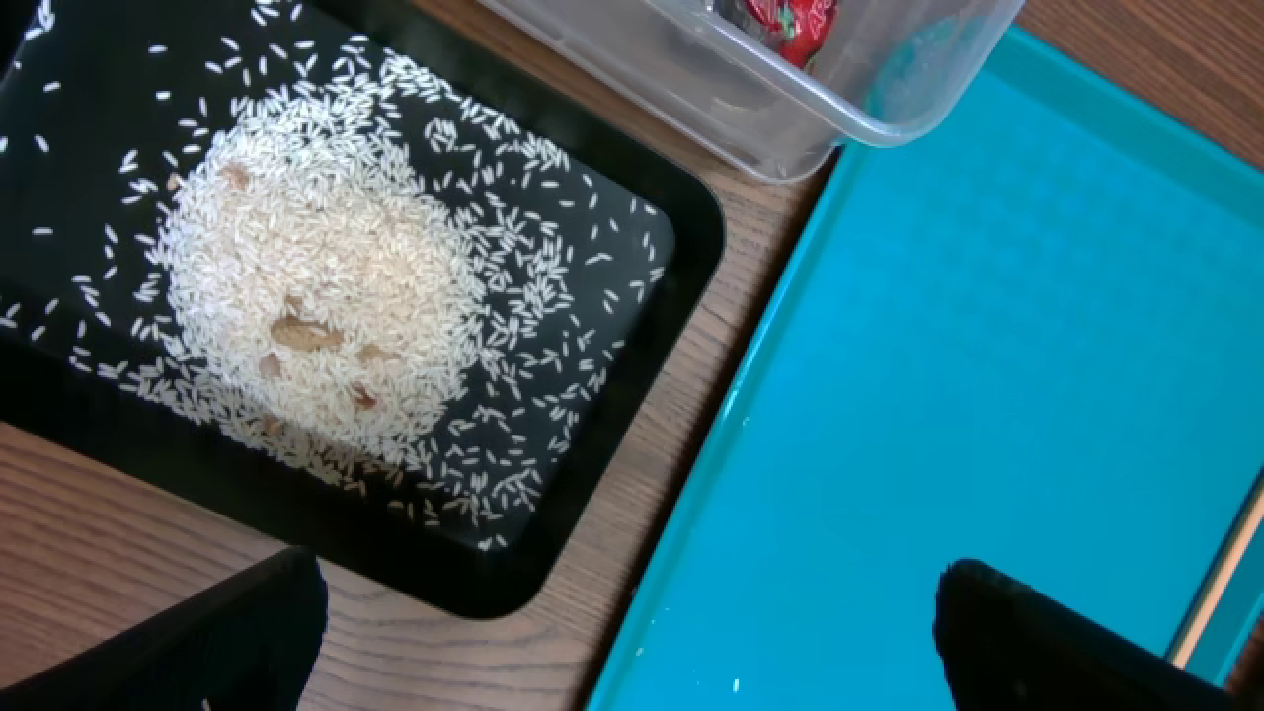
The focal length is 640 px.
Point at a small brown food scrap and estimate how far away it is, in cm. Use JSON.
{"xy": [301, 334], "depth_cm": 25.2}
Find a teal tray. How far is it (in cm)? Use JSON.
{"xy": [994, 407], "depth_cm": 30.1}
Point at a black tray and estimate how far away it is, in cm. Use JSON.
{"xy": [68, 405], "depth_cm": 23.6}
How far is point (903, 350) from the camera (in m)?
0.291
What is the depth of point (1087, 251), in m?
0.297
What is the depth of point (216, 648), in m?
0.071
